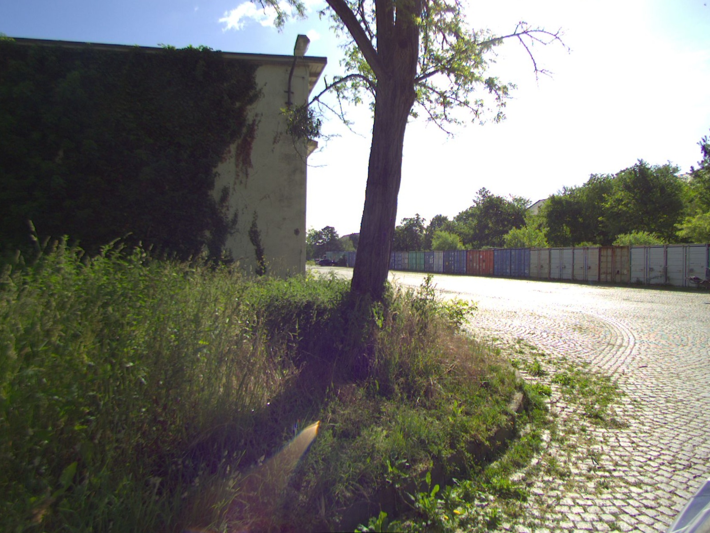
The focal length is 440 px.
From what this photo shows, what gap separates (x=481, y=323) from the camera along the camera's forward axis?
10363mm

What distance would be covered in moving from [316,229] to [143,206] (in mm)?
8121

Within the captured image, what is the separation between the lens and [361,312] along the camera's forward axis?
490 centimetres

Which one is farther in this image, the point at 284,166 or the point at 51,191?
the point at 284,166

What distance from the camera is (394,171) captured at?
5.51 meters

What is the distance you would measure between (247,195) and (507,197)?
74.6 meters

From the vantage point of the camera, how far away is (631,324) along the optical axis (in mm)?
10663

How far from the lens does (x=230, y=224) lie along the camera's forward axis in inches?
377

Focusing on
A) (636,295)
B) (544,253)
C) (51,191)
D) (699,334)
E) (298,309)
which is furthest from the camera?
(544,253)

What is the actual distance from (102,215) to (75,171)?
93cm

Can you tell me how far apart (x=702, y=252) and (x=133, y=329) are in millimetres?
29936

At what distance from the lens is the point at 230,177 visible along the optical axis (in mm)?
9605

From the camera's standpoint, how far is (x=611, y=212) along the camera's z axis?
163 feet

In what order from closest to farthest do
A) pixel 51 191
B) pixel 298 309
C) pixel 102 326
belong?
pixel 102 326 → pixel 298 309 → pixel 51 191

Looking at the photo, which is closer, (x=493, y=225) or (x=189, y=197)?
(x=189, y=197)

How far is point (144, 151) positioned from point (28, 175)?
6.69 feet

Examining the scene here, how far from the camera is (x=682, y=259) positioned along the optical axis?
83.9ft

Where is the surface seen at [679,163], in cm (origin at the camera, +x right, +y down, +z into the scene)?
(4942, -1511, 6560)

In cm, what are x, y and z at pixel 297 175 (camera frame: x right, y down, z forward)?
(-130, -199, 1002)

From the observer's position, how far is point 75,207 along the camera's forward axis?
8570mm

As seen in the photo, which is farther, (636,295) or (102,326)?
(636,295)

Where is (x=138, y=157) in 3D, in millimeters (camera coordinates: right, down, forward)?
(-4159, -2025, 8576)

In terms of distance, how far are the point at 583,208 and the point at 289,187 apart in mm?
60178
